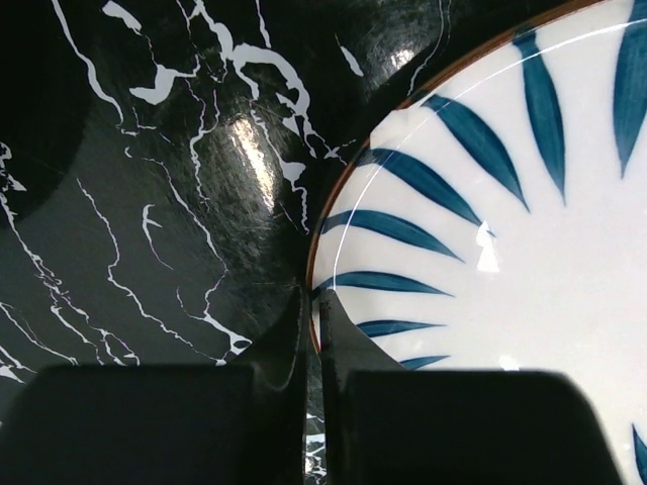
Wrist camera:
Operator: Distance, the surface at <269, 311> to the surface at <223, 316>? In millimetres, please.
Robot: Estimated: 20 mm.
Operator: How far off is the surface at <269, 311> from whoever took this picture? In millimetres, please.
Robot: Somewhere near 164 mm.
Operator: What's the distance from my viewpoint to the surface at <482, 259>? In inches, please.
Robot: About 5.8 in.
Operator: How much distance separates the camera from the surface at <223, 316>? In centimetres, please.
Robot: Close to 16.6 cm.
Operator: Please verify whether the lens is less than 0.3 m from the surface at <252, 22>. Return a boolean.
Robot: True
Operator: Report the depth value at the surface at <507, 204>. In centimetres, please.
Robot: 13.8 cm or so.
